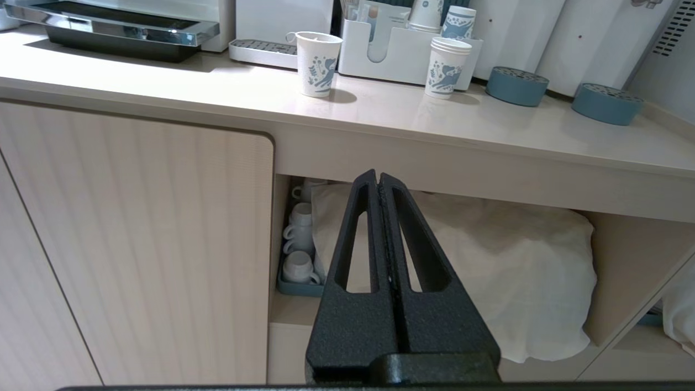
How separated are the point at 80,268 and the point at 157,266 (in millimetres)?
146

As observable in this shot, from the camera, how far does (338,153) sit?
0.565 meters

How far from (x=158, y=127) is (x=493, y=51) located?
2.292 ft

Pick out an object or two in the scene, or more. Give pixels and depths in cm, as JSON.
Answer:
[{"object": "cabinet", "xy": [131, 245], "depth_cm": 64.5}]

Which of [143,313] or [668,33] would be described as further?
[668,33]

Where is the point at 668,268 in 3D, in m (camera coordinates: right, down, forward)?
(0.663, 0.151, 0.743)

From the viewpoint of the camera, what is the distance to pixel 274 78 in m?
0.657

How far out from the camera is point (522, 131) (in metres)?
0.621

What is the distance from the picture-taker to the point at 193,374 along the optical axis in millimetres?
879

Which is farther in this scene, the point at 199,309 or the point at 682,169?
the point at 199,309

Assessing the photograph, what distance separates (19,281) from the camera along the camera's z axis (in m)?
0.695

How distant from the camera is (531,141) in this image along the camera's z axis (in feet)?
1.921

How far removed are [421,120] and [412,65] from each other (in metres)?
0.196

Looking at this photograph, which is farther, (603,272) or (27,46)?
(603,272)

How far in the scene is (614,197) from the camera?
2.047 feet

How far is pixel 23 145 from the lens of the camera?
0.535 metres

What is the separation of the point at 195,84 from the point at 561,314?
0.939 metres

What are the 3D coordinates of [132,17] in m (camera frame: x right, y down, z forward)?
(-0.384, -0.317, 0.645)
